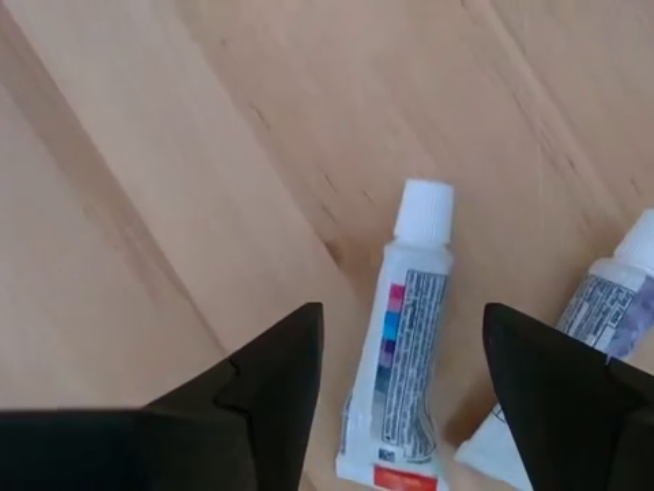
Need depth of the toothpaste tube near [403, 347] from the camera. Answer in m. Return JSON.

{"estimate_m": 0.125}

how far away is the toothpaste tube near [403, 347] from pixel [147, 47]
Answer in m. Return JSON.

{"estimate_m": 0.126}

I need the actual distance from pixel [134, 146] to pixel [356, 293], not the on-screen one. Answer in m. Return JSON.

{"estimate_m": 0.087}

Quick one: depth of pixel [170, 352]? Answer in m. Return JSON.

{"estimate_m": 0.148}

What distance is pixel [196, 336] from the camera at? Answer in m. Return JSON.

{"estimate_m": 0.148}

